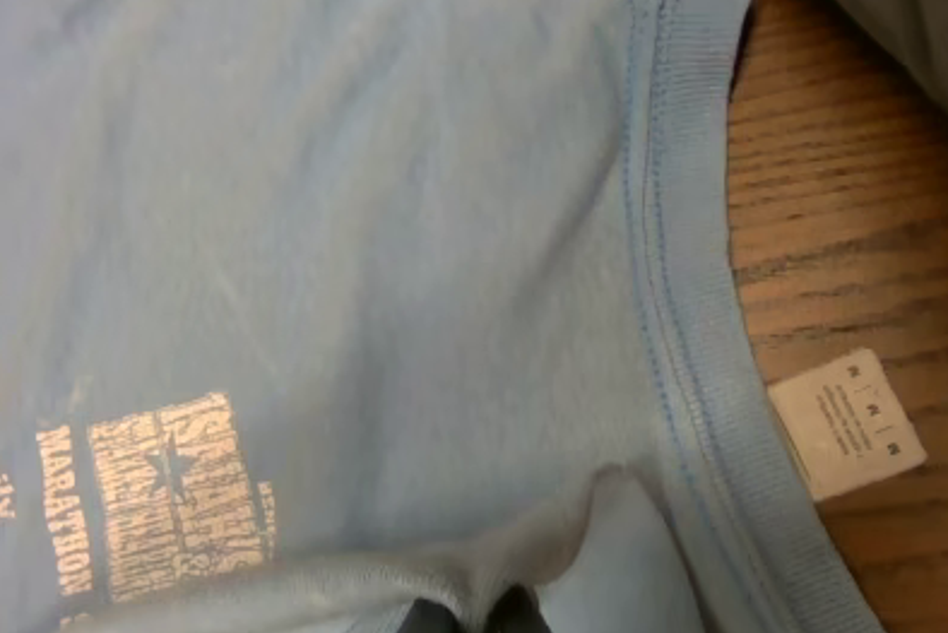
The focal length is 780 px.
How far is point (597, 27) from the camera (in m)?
0.191
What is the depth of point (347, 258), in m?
0.208
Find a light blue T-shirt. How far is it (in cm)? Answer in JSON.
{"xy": [229, 352], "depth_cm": 21.7}
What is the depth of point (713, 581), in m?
0.167
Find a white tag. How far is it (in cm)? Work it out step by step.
Location: (855, 444)
Opposite edges: (823, 366), (871, 482)
Span in the image = √((871 - 823)² + (482 - 366)²) = 126 px
Actual span ≈ 2.6 cm
Distance = focal length · actual span / span in the image = 780 · 2.6 / 126 = 16.1 cm
